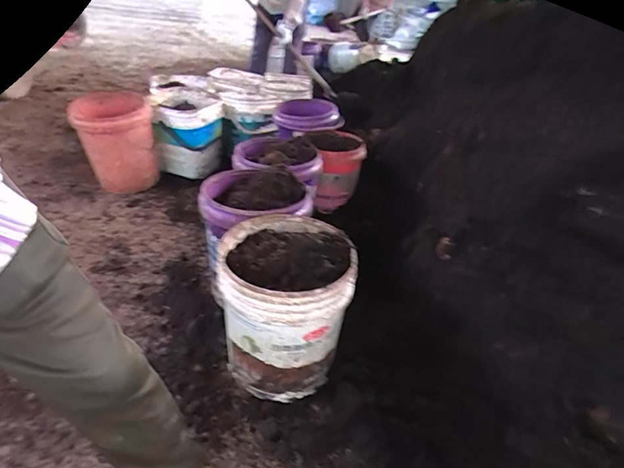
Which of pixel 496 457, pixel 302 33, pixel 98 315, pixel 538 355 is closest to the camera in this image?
pixel 98 315

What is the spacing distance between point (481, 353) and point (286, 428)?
0.505 metres

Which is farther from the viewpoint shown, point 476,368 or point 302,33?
point 302,33

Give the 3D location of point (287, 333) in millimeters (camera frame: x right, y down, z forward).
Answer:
(-52, 206, 803)

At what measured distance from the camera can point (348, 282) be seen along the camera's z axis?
0.819 meters

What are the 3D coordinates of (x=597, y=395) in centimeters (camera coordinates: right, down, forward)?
(56.3, 31.9, 76.7)

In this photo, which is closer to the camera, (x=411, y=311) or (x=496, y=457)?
(x=496, y=457)

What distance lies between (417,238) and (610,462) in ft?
2.202

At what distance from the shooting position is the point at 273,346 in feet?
2.742

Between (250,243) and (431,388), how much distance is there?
1.845 ft

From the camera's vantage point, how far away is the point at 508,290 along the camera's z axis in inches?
39.05

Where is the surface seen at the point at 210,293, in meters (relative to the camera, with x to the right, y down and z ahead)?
(-0.320, 0.187, 1.222)

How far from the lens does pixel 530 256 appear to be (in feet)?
3.353

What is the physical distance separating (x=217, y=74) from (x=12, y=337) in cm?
189.8

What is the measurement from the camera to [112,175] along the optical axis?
1.640 meters

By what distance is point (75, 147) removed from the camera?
2.031m

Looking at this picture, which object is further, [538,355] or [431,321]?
[431,321]

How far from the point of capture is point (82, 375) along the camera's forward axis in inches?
17.99

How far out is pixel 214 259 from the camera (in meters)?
1.121

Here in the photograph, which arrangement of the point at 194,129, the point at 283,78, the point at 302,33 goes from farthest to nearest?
1. the point at 302,33
2. the point at 283,78
3. the point at 194,129

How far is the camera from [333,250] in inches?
34.08

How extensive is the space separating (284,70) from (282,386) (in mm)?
2258

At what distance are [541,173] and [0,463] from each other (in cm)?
151.3
